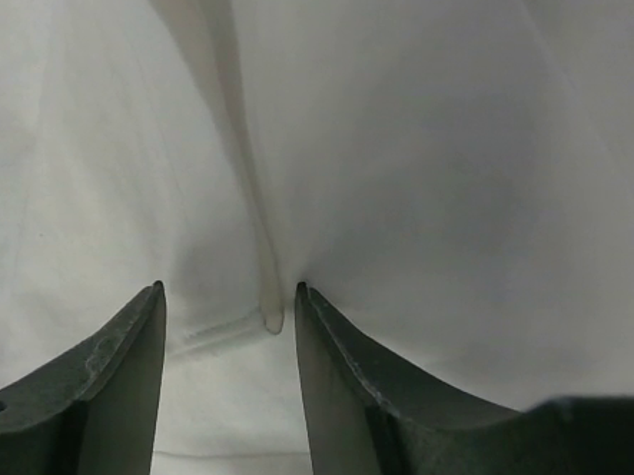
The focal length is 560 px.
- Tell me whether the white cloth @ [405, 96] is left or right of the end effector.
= right
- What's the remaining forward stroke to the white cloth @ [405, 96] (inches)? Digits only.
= 0.7
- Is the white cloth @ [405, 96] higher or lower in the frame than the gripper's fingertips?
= higher
